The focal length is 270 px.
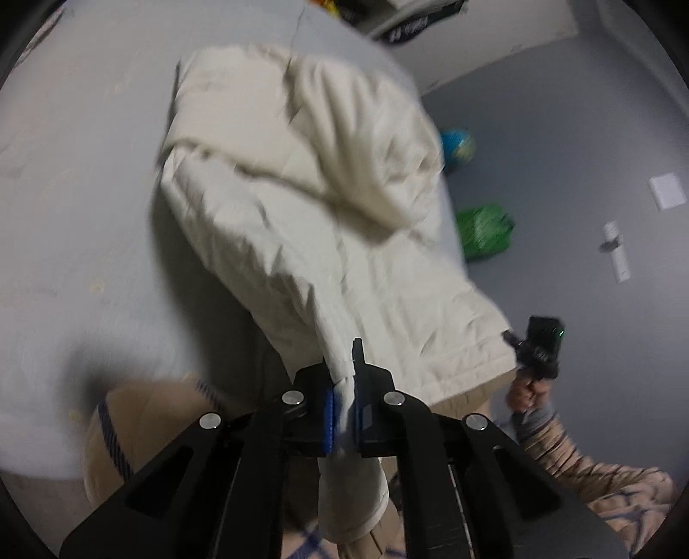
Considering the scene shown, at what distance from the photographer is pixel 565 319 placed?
42.97 inches

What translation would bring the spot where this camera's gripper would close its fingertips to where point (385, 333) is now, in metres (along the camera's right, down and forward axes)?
(0.058, 0.037, 0.224)

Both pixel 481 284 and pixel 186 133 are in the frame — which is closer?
pixel 186 133

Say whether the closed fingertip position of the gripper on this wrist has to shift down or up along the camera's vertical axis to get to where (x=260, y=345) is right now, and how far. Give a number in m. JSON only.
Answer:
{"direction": "down", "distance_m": 0.033}

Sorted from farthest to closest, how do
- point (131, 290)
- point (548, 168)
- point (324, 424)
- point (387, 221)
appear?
point (548, 168) → point (387, 221) → point (131, 290) → point (324, 424)

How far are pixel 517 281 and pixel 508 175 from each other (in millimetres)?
727

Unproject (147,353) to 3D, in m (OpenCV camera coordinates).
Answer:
(-0.167, 0.062, 0.173)

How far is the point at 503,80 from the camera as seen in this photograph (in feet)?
4.577

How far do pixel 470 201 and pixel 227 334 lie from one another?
1840 mm

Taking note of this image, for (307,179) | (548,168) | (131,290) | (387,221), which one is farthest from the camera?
(548,168)

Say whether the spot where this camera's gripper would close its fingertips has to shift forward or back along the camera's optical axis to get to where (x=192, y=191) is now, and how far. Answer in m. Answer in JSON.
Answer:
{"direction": "forward", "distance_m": 0.038}

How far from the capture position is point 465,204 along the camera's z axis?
1.680 m

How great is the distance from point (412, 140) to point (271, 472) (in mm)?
370

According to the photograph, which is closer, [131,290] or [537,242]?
[131,290]

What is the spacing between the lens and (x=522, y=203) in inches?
53.66

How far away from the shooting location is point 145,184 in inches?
7.51

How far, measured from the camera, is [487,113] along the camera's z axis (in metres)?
1.535

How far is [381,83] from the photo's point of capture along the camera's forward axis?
0.304 m

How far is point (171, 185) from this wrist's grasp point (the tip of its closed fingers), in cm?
18.8

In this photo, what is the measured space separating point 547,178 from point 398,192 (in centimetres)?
161.3

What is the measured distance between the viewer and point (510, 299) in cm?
137.6

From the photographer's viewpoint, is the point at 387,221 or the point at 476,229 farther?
the point at 476,229

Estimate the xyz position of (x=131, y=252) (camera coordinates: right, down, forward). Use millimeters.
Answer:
(-187, -25, 178)

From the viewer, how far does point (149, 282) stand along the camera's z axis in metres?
0.188

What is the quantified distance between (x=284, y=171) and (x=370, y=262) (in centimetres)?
18.0

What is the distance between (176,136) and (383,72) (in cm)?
85.0

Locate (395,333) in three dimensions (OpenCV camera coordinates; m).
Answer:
(0.073, 0.074, 0.365)
